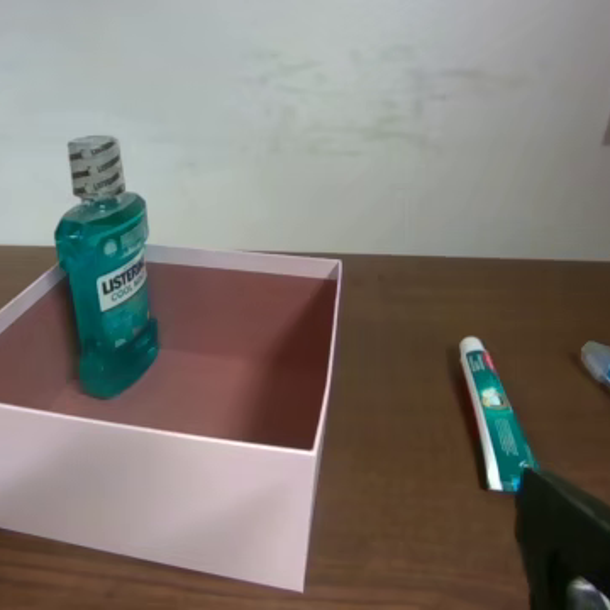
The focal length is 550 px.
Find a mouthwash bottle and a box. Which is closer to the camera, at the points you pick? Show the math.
Mouthwash bottle: at (102, 229), depth ≈ 33.8 cm
Box: at (163, 475), depth ≈ 24.1 cm
Comparison: 24.1 < 33.8
Answer: box
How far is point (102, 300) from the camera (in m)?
0.357
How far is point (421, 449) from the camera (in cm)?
35.0
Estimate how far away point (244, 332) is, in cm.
42.6
